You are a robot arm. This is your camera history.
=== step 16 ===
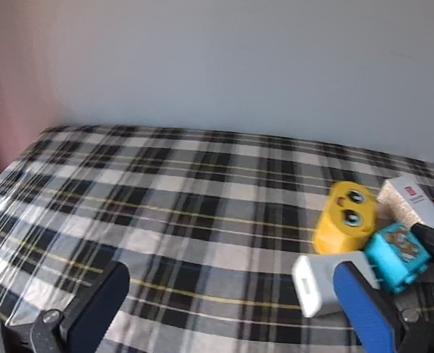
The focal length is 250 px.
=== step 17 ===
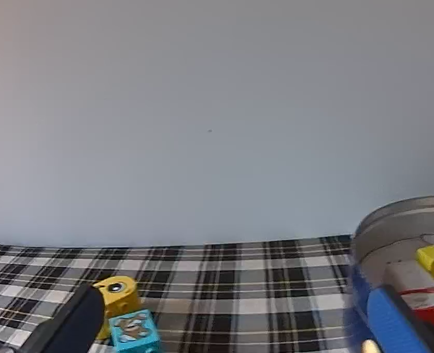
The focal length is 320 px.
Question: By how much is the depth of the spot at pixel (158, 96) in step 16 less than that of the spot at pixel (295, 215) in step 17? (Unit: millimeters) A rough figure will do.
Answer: 66 mm

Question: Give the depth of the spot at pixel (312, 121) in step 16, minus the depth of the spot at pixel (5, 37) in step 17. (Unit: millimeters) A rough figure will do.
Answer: -55 mm

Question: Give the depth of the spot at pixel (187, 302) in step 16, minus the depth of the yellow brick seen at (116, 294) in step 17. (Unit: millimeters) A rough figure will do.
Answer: -107 mm

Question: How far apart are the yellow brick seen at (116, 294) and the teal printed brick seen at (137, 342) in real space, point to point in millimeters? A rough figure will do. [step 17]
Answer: 66 mm

